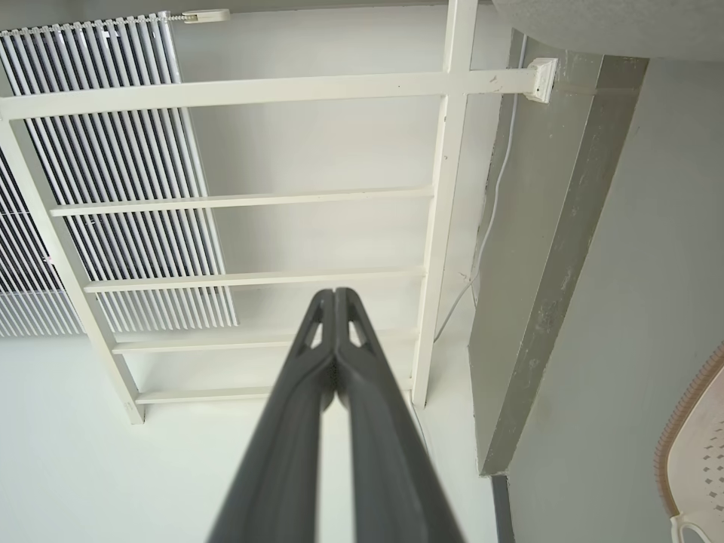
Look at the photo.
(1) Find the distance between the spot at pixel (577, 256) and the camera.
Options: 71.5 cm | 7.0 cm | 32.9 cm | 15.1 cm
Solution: 71.5 cm
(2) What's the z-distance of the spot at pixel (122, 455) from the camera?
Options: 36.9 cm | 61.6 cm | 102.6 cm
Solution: 102.6 cm
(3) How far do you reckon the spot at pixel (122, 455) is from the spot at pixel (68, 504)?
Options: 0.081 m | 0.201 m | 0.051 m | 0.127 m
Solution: 0.201 m
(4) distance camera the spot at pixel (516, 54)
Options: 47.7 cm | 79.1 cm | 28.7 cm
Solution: 79.1 cm
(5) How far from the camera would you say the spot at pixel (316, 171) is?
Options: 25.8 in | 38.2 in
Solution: 38.2 in
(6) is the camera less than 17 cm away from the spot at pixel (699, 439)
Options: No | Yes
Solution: No
